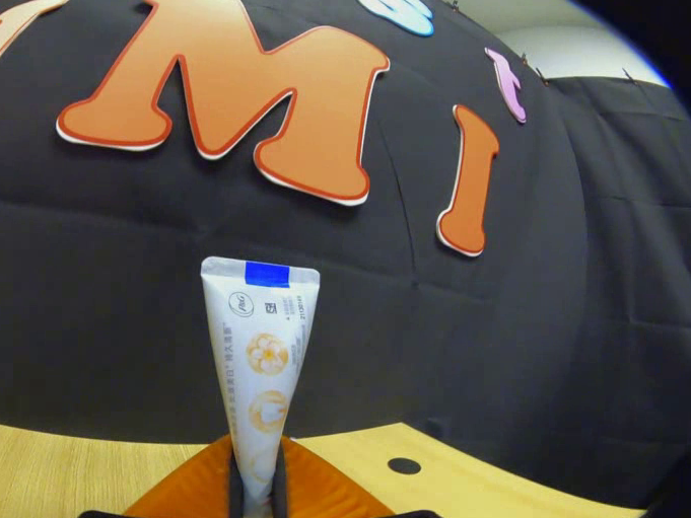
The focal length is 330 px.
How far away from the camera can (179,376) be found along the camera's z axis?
0.343 metres

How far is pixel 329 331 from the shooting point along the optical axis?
0.469 meters

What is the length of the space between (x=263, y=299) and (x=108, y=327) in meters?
0.312

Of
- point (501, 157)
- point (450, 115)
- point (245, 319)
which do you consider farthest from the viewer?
point (501, 157)

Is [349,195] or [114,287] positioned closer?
[114,287]

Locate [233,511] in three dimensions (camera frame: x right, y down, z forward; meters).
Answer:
(-0.026, 0.081, 0.061)

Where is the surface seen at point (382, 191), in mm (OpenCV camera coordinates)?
(59, -116, 483)

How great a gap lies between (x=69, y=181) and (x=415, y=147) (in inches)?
19.70

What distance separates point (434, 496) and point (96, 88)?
76.7 cm

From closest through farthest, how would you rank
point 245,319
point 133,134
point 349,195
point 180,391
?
1. point 245,319
2. point 133,134
3. point 180,391
4. point 349,195

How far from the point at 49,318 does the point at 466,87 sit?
873 millimetres

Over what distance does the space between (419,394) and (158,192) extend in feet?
2.150

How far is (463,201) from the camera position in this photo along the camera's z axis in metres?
0.609

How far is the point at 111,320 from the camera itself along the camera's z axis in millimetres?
285

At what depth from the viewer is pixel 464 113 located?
592mm

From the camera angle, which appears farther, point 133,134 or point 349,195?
point 349,195

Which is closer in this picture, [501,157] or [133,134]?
[133,134]

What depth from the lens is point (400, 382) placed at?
596 millimetres

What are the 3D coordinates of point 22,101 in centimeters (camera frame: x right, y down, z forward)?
(-32.7, -22.8, 18.2)

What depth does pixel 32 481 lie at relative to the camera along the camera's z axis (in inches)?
5.56

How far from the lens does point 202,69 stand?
0.987ft

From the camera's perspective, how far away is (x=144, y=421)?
1.054 ft
